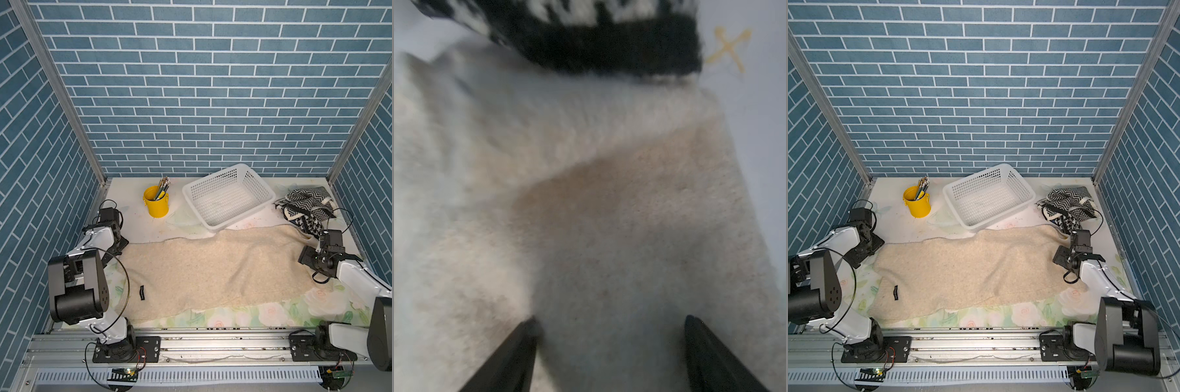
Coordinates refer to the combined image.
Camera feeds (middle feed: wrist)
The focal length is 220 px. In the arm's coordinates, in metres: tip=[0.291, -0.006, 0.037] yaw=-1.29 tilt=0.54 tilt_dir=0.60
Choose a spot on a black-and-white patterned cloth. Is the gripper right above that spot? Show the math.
Black-and-white patterned cloth: at (592, 34)
Spot straight below the gripper: (613, 301)
Gap right in the picture ~ -0.001 m
Gap up in the picture ~ 0.106 m
Picture right, in the arm's axes = (cos(yaw), sin(yaw)) = (cos(-1.29), sin(-1.29)) = (0.277, -0.961)
Picture up, in the arm's axes = (-sin(yaw), cos(yaw)) = (0.961, 0.277)
Move = gap right * picture right + gap up * picture up = -0.001 * (0.277, -0.961) + 0.106 * (0.961, 0.277) = (0.102, 0.030) m
New position = tip + move = (0.291, -0.006) + (0.102, 0.030) = (0.393, 0.024) m
Distance to move = sqrt(0.102**2 + 0.030**2) = 0.106 m
Lined up (within 0.02 m)? 0.106 >= 0.02, so no
